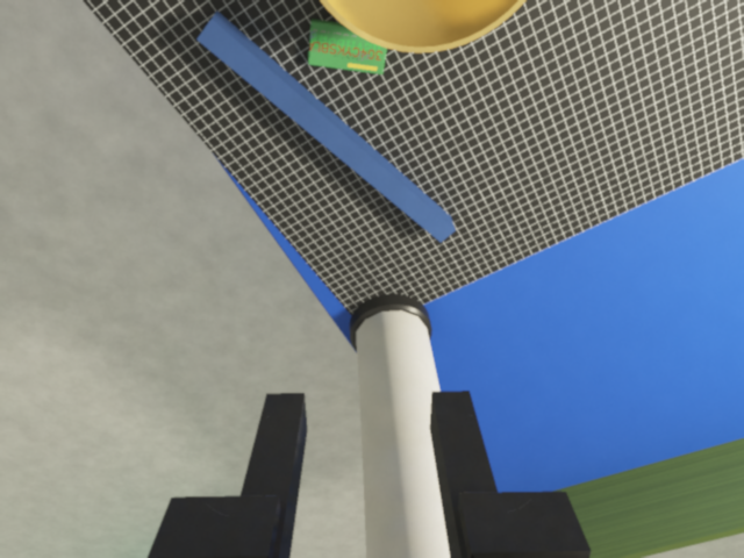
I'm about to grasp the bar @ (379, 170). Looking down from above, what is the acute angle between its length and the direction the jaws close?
44°
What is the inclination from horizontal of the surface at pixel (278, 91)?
0°
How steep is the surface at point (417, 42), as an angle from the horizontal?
71°
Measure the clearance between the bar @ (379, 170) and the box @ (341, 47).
0.7 inches
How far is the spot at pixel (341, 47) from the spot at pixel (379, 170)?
3.9 inches
